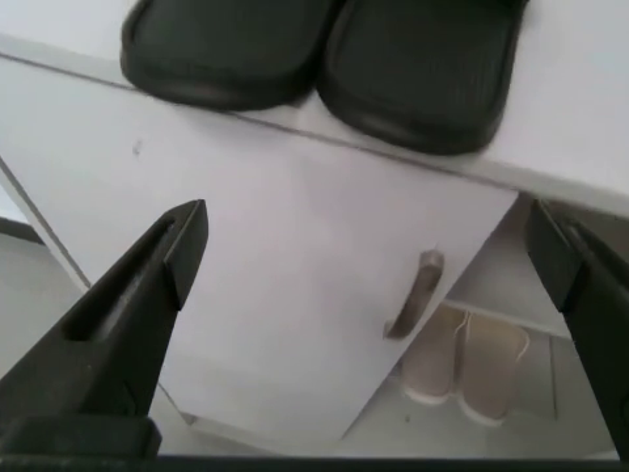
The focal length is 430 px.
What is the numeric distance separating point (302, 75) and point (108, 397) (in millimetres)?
156

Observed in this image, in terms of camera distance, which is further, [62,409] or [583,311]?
[583,311]

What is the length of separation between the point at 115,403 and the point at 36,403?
13mm

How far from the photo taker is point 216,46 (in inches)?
7.51

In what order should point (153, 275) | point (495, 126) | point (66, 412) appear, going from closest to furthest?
point (66, 412) → point (153, 275) → point (495, 126)

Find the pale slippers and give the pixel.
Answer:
(467,367)

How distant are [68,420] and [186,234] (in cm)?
5.5

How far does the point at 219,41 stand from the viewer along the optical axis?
19.3 centimetres

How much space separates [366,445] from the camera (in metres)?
0.65

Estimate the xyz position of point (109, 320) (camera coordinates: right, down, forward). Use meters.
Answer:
(-0.040, 0.017, 0.087)

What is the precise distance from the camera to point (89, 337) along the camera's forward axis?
0.271ft

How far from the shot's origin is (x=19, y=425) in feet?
0.21

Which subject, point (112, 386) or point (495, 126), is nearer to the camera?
point (112, 386)

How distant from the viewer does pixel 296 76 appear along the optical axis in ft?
0.62

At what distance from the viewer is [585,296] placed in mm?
94

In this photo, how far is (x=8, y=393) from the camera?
6.9 centimetres

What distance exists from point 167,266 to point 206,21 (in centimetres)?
14.5

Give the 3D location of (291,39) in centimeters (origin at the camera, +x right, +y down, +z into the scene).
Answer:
(-1.0, -8.9, 19.6)
